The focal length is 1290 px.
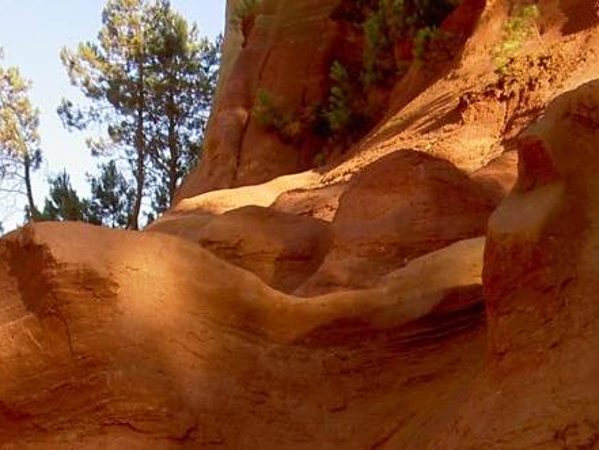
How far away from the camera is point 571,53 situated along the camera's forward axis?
1194cm

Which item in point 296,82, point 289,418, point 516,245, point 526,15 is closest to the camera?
point 516,245

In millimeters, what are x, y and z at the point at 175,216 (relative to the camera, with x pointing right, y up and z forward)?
(-1205, 80, 12511)

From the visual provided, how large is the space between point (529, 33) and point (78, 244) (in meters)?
8.19

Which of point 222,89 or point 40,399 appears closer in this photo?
point 40,399

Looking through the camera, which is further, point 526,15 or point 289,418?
point 526,15

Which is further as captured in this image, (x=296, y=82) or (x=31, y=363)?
(x=296, y=82)

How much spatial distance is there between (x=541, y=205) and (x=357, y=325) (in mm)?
1458

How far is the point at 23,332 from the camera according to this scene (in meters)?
5.28

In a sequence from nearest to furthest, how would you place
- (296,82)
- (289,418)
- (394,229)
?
(289,418), (394,229), (296,82)

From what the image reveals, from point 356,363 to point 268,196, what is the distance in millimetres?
7485

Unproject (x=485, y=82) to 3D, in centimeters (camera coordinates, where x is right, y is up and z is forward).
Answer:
(178, 136, 1242)

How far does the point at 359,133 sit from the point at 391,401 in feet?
37.4

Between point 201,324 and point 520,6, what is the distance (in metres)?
8.38

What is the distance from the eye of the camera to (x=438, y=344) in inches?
224

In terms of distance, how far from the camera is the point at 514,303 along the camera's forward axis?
4456mm

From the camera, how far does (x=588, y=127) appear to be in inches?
180

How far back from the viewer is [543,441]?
3.92 meters

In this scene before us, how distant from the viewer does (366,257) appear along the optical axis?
24.9 feet

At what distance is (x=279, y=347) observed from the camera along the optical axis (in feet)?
18.4

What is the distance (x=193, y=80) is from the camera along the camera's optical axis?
2976 cm

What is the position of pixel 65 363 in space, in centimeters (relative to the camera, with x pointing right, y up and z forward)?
(-95, -56, 517)

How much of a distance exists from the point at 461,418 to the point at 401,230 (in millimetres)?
3404
